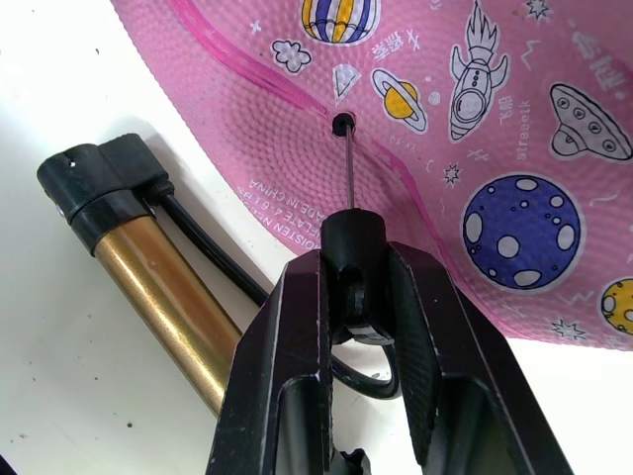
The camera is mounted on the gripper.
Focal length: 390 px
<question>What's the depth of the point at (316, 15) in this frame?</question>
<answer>10.6 cm</answer>
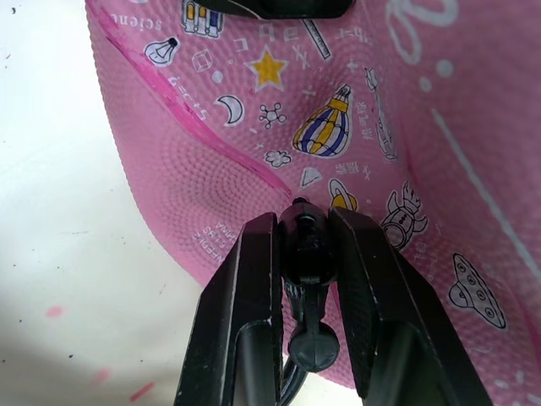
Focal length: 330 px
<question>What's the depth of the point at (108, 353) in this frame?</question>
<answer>15.4 cm</answer>
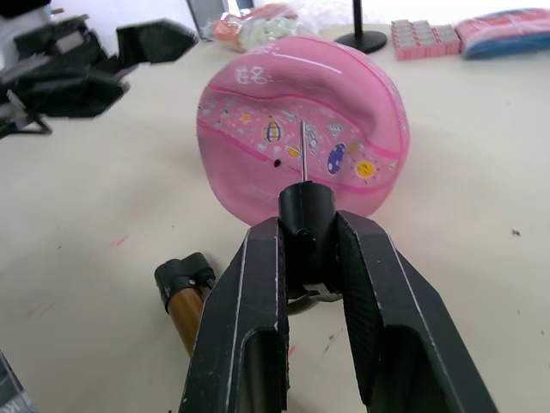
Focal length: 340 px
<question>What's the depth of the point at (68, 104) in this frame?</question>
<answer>21.1 cm</answer>
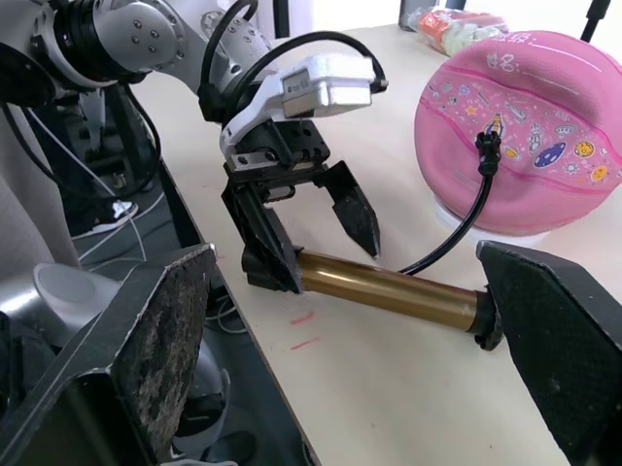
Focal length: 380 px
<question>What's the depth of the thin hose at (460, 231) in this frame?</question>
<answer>29.2 cm</answer>
